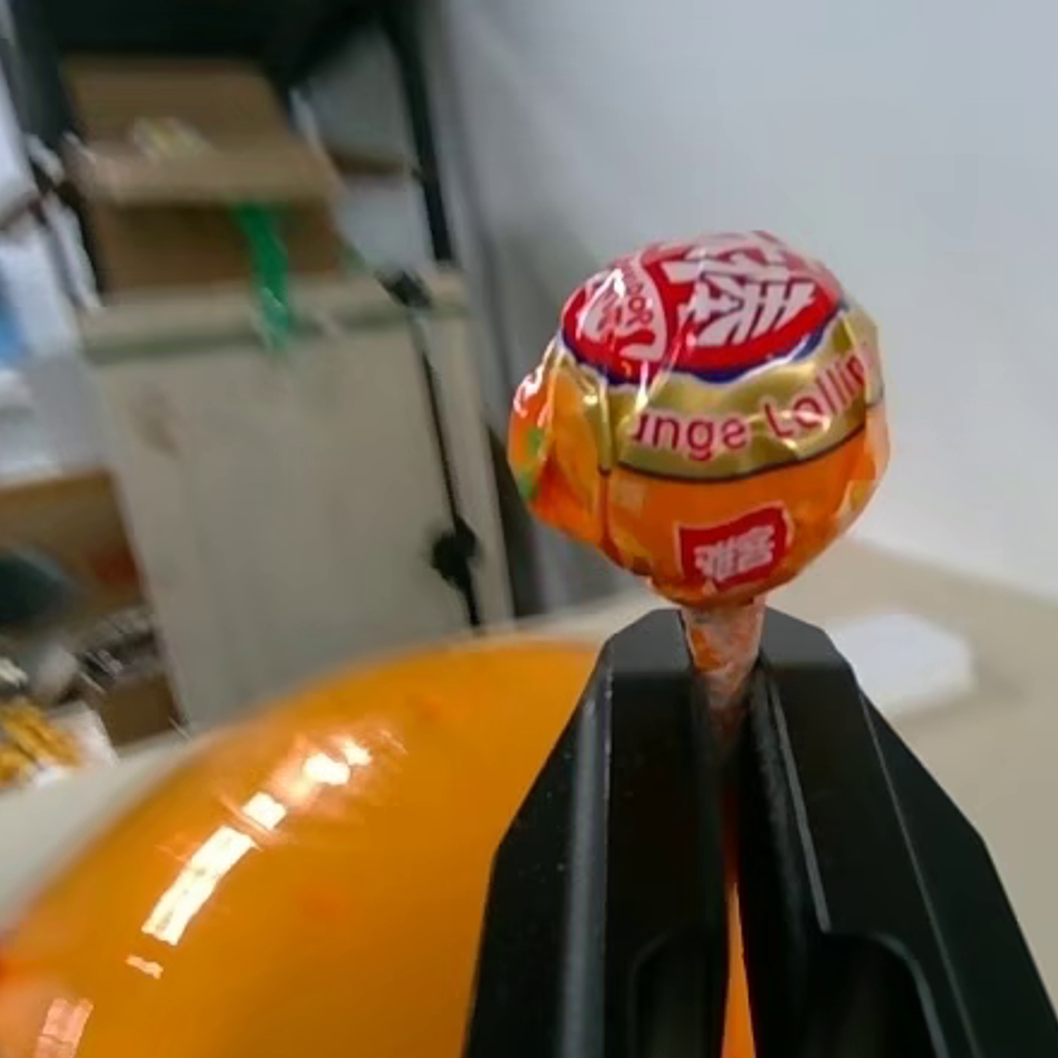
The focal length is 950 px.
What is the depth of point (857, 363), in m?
0.072
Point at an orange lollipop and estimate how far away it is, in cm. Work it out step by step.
Pixel: (696, 416)
Endpoints: (618, 563), (805, 258)
Apparent size = √((805 − 618)² + (563 − 258)²) = 358 px
Physical size ≈ 2.8 cm
Distance from the camera = focal length × physical size / apparent size = 950 × 2.8 / 358 = 7.4 cm
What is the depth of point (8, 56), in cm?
99.9
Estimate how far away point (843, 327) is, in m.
0.072
